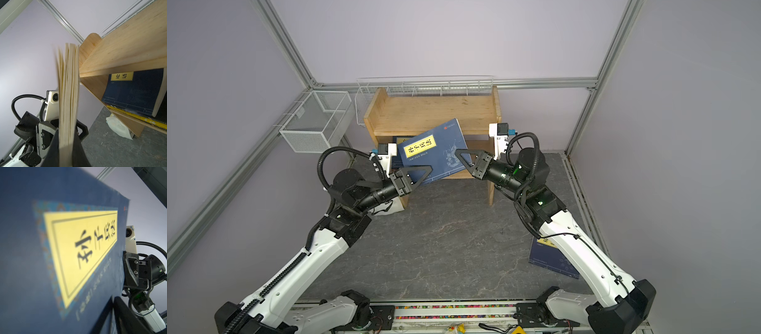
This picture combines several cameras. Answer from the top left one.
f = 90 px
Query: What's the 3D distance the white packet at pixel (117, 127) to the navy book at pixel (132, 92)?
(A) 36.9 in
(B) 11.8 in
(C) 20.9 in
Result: B
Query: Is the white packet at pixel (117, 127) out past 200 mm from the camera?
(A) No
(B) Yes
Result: B
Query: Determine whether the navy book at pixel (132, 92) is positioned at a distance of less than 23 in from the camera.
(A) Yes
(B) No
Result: A
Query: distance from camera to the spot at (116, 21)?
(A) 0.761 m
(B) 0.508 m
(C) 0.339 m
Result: B
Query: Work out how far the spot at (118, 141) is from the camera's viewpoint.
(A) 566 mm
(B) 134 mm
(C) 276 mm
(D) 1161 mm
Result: A
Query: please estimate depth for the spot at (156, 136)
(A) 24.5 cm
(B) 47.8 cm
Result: B
